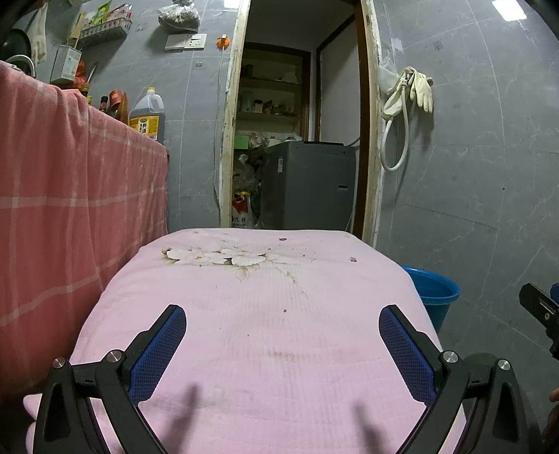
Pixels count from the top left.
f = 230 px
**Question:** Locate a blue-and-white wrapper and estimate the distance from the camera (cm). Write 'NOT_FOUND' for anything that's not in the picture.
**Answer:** NOT_FOUND

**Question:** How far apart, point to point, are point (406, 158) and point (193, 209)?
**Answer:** 99.7 cm

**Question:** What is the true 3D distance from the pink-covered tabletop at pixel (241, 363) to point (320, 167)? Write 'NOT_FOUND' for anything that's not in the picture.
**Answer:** 130.1 cm

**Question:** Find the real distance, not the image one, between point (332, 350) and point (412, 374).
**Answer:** 10.5 cm

